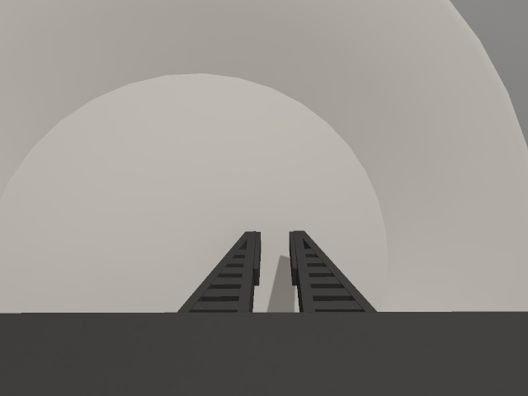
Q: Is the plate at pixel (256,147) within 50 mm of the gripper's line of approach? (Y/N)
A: Y
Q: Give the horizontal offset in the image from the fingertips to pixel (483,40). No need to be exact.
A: 8 cm right
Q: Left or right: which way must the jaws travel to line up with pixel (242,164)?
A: Left
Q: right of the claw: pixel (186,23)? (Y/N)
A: N
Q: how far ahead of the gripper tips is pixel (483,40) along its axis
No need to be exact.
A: 5 cm
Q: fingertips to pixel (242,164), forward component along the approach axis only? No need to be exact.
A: 1 cm
